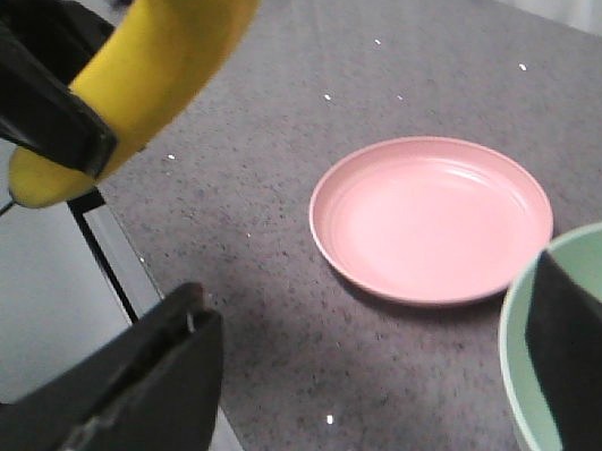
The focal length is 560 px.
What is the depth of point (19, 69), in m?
0.221
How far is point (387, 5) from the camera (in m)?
0.858
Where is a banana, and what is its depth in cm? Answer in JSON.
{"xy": [193, 9], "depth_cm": 18.6}
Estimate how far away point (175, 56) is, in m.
0.209
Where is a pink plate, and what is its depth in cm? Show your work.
Position in the image: (429, 221)
Endpoints: (310, 221), (552, 221)
Size in pixels = 552 - 310 = 242 px
Physical size: about 18.9 cm
Distance = focal length * physical size / size in pixels = 560 * 18.9 / 242 = 43.7 cm
